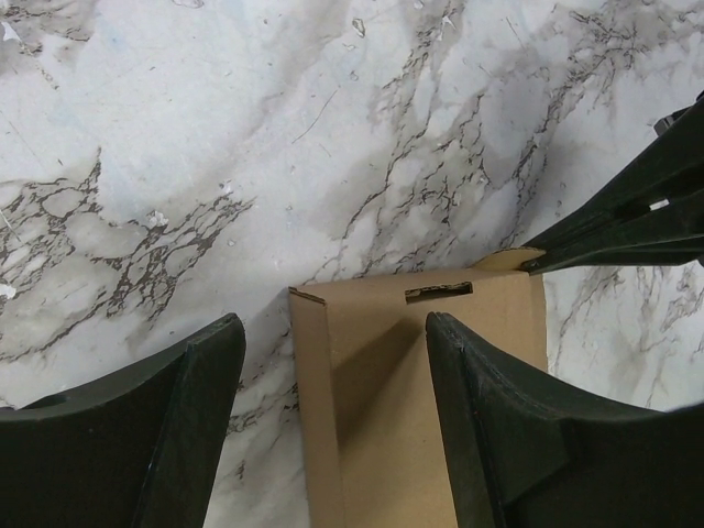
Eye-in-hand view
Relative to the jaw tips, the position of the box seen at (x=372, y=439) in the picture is lower.
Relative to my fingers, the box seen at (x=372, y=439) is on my right.
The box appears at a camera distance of 149mm.
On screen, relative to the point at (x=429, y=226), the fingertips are lower.
